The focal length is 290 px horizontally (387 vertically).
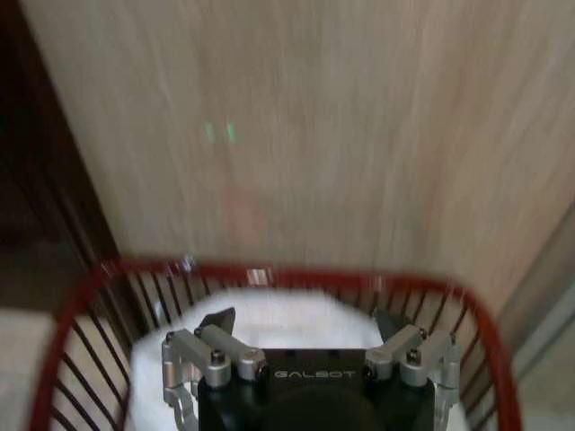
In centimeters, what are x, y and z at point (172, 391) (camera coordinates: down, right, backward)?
(6.8, -6.3, -15.2)

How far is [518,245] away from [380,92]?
239 mm

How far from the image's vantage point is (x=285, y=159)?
0.305m

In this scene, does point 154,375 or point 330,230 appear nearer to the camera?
point 154,375

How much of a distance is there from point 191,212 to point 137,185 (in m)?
0.063

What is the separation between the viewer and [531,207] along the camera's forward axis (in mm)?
320

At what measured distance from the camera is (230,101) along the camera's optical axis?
0.907 feet

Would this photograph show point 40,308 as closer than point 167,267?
No

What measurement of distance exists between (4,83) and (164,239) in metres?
0.184

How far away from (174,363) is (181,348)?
0.036ft

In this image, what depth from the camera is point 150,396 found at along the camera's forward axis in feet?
0.946

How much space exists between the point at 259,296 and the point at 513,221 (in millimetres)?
297

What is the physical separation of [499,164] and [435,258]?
0.110m

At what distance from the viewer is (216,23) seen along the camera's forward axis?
9.54 inches

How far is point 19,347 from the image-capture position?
0.673m

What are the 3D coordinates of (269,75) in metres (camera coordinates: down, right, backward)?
(-0.097, -0.019, -0.262)

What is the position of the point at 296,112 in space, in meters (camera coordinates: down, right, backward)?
(-0.077, 0.006, -0.278)

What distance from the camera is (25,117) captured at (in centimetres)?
26.9

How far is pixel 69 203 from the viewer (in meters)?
0.321

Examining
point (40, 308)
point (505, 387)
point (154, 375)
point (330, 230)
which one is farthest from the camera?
point (40, 308)

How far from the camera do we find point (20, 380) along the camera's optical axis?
25.18 inches

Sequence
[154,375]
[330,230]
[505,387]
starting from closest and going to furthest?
[505,387] < [154,375] < [330,230]
